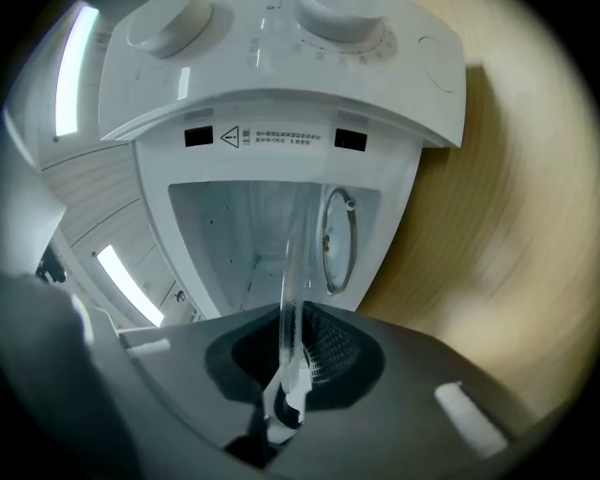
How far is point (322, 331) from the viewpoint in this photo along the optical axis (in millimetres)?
79

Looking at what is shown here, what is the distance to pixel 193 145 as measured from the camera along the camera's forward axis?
71 mm

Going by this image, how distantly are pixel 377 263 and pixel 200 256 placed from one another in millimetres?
194

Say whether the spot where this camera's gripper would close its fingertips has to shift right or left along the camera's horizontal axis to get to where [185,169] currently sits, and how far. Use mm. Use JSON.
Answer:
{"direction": "left", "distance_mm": 73}

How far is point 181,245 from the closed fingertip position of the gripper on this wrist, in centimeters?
11.4

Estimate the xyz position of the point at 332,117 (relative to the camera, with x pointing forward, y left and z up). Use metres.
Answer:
(0.068, -0.019, 0.070)

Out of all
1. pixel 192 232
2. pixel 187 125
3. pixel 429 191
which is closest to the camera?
pixel 187 125

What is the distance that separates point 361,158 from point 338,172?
0.061 feet

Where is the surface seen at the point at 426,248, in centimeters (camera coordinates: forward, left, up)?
(10.5, -11.5, -1.2)

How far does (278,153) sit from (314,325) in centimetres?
11.5

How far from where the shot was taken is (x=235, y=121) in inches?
2.63

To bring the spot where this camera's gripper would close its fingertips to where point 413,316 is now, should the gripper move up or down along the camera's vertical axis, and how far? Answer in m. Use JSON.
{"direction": "down", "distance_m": 0.031}

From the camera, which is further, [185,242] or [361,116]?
[185,242]

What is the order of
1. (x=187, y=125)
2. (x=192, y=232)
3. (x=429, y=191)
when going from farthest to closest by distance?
(x=192, y=232) > (x=429, y=191) > (x=187, y=125)

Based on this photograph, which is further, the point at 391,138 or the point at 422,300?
the point at 422,300

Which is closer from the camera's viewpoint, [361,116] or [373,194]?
[361,116]

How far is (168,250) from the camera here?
0.110 meters

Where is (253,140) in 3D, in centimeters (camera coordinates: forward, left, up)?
(7.4, 2.8, 5.8)

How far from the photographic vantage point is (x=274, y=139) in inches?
2.95

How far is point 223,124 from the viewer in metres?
0.067

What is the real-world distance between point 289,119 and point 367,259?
0.446 feet

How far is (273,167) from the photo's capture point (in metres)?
0.086

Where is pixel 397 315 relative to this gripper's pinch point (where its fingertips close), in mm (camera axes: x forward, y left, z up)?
(30, -122, -42)

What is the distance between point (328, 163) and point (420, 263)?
0.410ft

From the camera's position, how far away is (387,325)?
0.066 m

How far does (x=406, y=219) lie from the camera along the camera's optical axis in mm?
125

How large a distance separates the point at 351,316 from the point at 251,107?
14.1 cm
